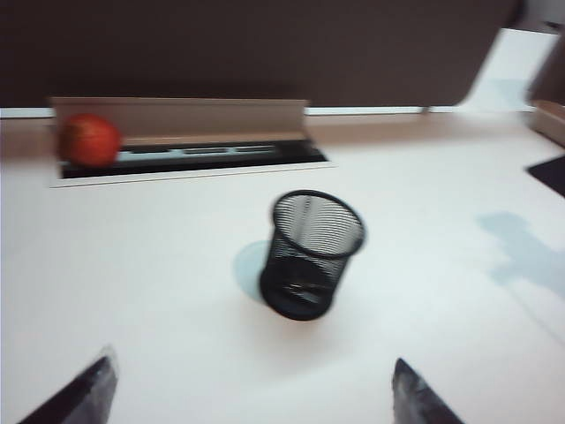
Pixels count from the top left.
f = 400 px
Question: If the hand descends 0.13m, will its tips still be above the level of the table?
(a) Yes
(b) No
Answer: (a)

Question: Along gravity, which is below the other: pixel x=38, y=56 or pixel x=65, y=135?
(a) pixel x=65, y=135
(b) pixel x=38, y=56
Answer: (a)

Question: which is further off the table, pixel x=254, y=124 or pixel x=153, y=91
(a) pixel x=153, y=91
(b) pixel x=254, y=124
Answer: (a)

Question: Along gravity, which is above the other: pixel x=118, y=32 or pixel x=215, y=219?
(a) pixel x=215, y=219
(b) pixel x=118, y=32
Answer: (b)

